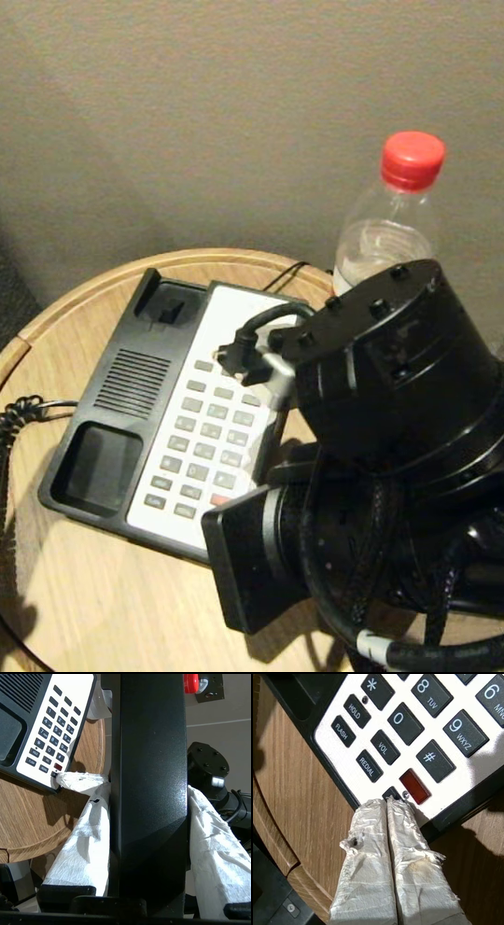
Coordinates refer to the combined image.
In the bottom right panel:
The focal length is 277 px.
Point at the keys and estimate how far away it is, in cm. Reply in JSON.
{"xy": [411, 725], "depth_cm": 12.8}
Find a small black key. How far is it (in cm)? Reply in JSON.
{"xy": [391, 792], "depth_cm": 14.0}
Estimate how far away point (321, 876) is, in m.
0.205
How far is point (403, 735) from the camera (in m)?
0.131
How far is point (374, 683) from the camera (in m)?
0.133
